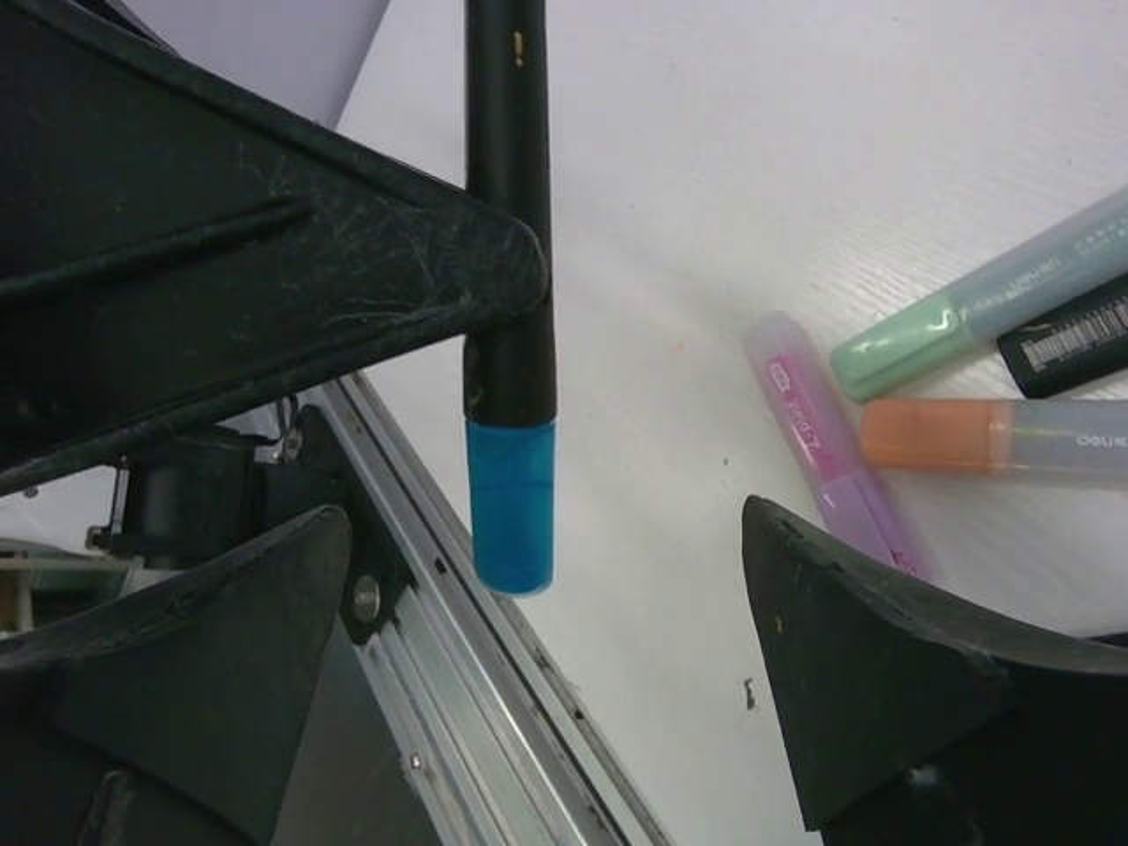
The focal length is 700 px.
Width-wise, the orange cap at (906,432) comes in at 0.022 meters.
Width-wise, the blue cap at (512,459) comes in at 0.014 meters.
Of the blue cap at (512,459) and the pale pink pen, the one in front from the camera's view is the blue cap.
